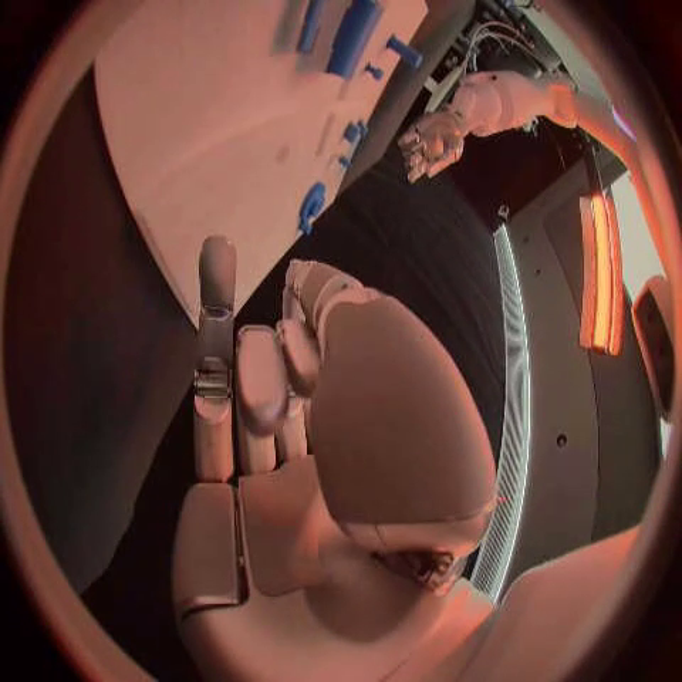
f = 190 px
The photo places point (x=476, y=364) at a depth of 1.20 m.
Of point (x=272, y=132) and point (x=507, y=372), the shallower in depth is point (x=272, y=132).
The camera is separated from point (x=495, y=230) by 2.02 m.
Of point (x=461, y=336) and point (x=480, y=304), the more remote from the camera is point (x=480, y=304).
